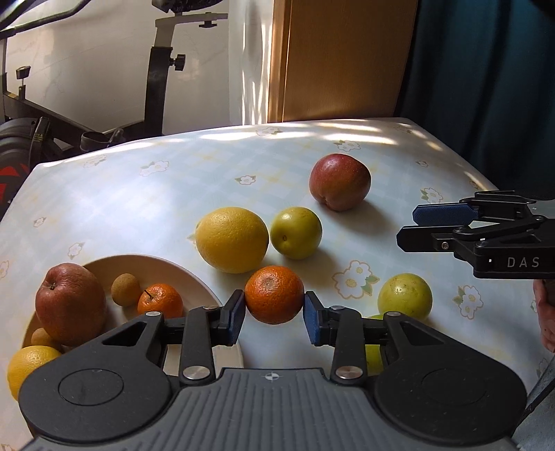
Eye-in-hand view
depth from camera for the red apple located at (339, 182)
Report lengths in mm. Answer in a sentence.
The camera is 257mm from the red apple located at (339, 182).
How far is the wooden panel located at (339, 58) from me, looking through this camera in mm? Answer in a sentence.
I'd say 421mm.
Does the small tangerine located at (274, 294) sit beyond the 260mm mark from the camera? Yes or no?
No.
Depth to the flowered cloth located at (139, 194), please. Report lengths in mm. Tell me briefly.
295mm or so.
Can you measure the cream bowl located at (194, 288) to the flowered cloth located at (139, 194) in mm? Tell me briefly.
Around 178mm.
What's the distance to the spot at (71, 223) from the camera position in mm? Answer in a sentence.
The depth is 255mm.
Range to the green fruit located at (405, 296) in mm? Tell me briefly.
Roughly 175mm from the viewpoint.
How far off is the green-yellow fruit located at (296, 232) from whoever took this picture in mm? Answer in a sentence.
I'd say 216mm.
